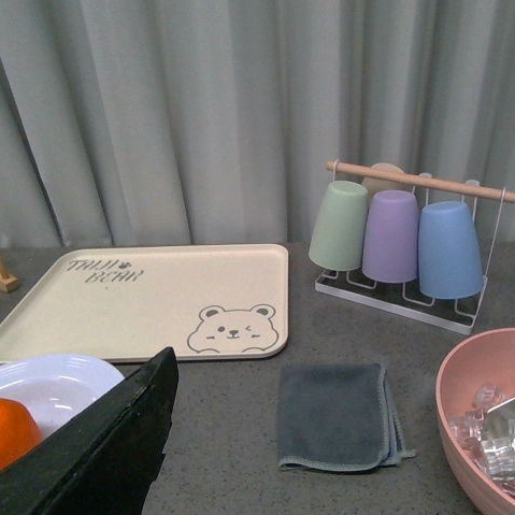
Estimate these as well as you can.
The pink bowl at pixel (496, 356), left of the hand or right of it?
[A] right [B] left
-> A
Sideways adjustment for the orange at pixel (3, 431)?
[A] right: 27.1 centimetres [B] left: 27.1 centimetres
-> B
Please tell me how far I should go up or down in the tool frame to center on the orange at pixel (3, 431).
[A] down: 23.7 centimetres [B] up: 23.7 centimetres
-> A
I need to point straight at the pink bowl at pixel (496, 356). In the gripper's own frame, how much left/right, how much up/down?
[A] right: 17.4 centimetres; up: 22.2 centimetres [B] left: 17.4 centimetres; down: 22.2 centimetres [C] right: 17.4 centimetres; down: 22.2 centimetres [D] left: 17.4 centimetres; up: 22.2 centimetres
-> C
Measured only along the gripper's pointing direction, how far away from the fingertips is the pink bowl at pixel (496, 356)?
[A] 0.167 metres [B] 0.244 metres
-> B
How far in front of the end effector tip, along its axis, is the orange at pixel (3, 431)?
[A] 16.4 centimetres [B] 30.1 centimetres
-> A
